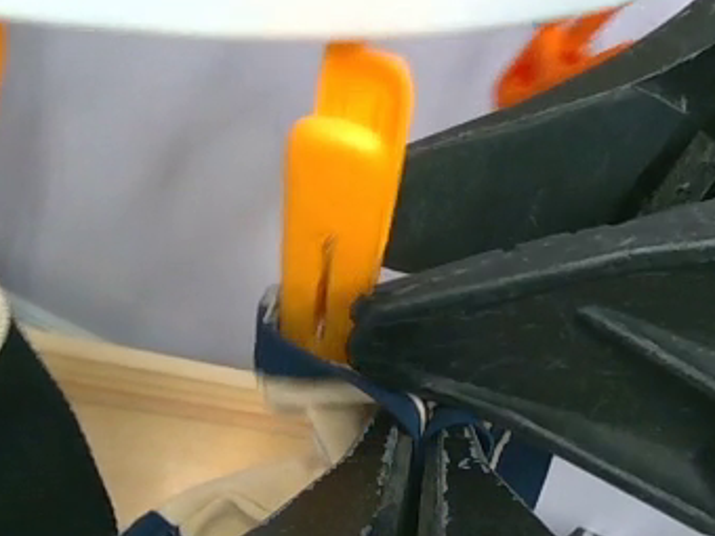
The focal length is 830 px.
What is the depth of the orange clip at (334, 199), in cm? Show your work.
Physical size: about 1.5 cm
Endpoints: (287, 190), (392, 211)
Size in the image = sqrt((392 - 287)^2 + (211 - 190)^2) = 107 px
Distance from the camera = focal length * physical size / size in the image = 830 * 1.5 / 107 = 11.6 cm
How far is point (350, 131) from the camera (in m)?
0.109
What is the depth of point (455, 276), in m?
0.121
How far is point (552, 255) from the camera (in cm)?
12.1
